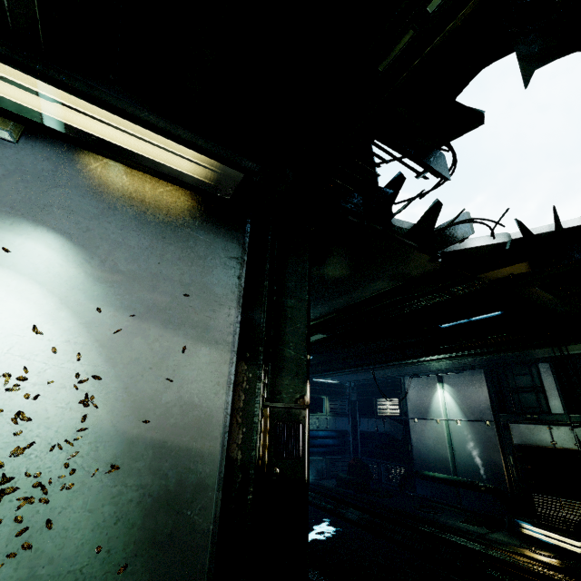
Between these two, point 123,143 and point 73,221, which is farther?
point 123,143

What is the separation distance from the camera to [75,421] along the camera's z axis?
3.70ft

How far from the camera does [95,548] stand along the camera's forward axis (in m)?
1.05

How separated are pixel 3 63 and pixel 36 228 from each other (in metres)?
0.62

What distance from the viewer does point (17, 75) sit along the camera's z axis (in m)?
1.18

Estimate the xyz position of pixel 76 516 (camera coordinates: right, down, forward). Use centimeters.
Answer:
(-77, 81, 105)

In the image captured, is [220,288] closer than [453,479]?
Yes

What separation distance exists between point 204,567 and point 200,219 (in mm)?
1652

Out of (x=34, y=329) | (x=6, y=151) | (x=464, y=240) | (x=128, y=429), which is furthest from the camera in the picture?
(x=464, y=240)

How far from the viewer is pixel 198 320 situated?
151 cm

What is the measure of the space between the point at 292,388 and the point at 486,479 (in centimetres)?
1154

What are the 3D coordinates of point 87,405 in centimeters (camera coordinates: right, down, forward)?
(-75, 43, 108)

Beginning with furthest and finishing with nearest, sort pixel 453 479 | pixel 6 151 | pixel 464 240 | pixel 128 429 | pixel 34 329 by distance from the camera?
1. pixel 453 479
2. pixel 464 240
3. pixel 6 151
4. pixel 128 429
5. pixel 34 329

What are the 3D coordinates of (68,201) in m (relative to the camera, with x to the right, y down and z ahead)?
(-1.04, -0.42, 1.36)

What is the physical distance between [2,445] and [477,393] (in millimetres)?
12427

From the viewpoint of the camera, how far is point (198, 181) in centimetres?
172

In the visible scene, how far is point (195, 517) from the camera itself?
1234mm

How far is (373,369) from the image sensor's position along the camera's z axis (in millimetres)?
10656

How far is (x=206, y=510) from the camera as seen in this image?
1263 millimetres

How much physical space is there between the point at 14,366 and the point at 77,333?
0.22 metres

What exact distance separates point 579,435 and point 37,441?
38.2 feet

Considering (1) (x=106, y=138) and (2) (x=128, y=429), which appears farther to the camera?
(1) (x=106, y=138)

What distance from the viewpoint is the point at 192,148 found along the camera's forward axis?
1.44 m
